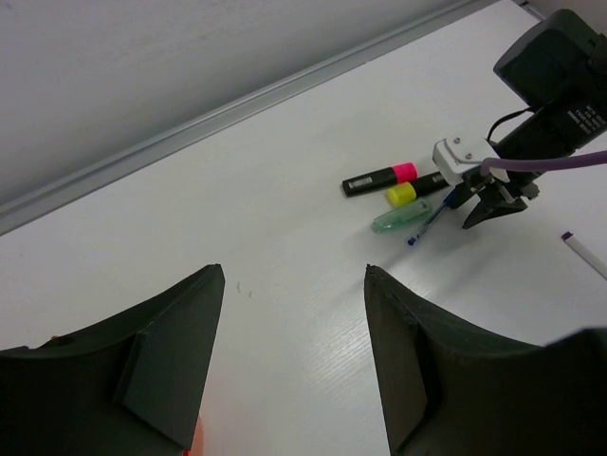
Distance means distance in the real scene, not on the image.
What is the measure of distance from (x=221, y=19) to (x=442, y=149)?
0.34 metres

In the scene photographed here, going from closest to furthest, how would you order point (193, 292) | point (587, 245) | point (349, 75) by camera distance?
point (193, 292) < point (587, 245) < point (349, 75)

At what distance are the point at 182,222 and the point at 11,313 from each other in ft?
0.69

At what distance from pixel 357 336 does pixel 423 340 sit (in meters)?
0.37

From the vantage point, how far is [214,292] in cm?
14.2

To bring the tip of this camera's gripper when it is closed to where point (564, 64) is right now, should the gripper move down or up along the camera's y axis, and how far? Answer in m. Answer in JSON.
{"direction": "up", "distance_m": 0.163}

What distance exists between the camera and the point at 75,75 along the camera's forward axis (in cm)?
43.3

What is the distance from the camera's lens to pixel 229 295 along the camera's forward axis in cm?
43.9

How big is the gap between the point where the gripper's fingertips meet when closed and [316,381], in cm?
29.6

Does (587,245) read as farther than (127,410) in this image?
Yes

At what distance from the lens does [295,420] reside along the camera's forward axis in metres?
0.39

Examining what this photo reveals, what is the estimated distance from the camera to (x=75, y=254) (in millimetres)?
446

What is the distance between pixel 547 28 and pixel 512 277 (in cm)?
28.9

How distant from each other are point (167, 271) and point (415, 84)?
1.584 feet

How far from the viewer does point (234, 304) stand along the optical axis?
43.5 centimetres

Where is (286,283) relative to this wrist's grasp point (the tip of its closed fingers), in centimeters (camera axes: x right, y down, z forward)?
(-1.8, 4.8, 30.1)

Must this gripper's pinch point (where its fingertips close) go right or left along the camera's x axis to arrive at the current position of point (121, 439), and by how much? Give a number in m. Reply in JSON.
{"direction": "left", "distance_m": 0.031}

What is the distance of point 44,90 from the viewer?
424 millimetres

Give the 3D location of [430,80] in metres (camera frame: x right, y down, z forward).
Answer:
(0.206, -0.248, 0.619)

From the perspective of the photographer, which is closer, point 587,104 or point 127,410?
point 127,410

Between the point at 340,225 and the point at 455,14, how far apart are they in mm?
524

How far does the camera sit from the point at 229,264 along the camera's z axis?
45.5 centimetres

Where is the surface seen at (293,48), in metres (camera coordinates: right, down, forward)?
(-0.022, -0.292, 0.603)

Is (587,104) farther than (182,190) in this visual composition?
No

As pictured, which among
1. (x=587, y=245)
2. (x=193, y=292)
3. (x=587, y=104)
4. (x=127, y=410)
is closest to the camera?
(x=127, y=410)

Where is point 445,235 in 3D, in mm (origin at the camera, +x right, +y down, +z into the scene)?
(184, 9, 494)

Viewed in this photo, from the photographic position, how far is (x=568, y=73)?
1.074 feet
